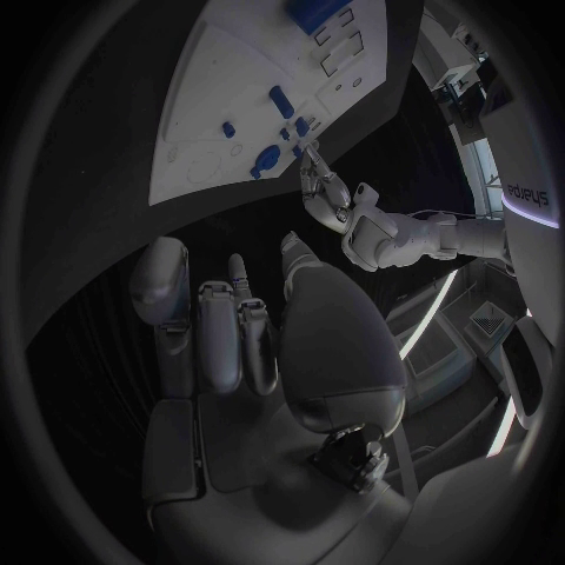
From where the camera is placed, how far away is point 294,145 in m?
0.334

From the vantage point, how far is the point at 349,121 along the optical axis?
1.143ft

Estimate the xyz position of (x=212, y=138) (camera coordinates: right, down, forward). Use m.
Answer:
(-0.085, -0.148, 0.160)

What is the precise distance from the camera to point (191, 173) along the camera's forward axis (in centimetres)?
20.7

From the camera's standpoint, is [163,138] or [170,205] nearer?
[163,138]

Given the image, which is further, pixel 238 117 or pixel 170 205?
pixel 170 205

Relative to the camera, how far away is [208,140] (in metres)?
0.161

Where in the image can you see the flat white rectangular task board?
(218, 88)

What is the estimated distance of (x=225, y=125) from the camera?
0.152 meters

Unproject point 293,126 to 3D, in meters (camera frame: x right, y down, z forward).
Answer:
(0.029, -0.242, 0.250)

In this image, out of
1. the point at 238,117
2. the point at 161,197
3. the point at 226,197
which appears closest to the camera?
the point at 238,117

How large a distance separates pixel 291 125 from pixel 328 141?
27.2 centimetres

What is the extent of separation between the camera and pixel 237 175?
309 mm

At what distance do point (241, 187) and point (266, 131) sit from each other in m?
0.182

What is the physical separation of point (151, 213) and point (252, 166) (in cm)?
22.2

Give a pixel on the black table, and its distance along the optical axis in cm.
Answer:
[141, 236], 23.6 cm

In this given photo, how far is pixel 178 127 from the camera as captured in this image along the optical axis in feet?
0.371

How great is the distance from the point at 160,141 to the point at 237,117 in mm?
97

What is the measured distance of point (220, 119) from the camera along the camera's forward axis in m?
0.142
